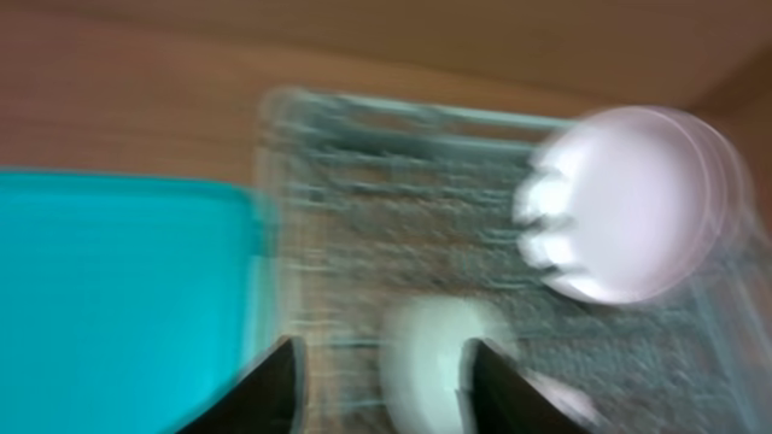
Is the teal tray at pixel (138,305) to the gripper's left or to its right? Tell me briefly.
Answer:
Left.
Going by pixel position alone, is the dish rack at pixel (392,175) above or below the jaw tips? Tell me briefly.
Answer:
In the image, the dish rack at pixel (392,175) is above the jaw tips.
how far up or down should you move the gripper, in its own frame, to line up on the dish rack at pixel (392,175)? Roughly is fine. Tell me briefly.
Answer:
You'd move 0.08 m down.
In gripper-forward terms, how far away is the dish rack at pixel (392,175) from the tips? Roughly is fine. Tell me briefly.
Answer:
About 0.36 m.
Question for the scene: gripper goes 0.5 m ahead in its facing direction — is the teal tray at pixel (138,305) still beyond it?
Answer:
no
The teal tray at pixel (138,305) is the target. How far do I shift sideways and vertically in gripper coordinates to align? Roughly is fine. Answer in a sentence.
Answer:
It's 0.23 m left and 0.16 m down in the gripper's frame.
